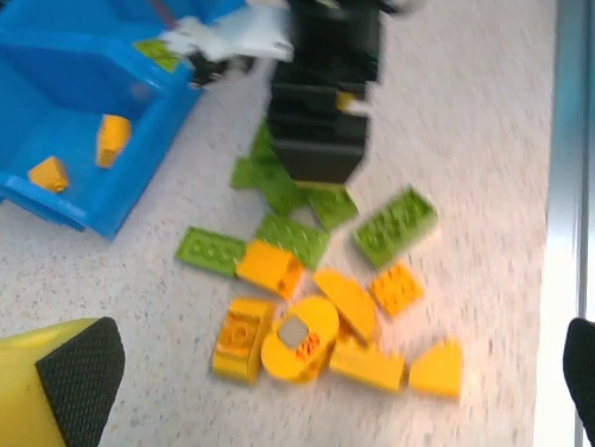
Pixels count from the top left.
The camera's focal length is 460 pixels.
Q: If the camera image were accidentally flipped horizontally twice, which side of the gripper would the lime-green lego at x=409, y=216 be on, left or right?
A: Right.
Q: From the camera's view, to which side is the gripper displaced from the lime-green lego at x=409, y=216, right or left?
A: Left.
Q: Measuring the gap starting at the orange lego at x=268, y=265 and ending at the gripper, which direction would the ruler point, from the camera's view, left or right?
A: Right.
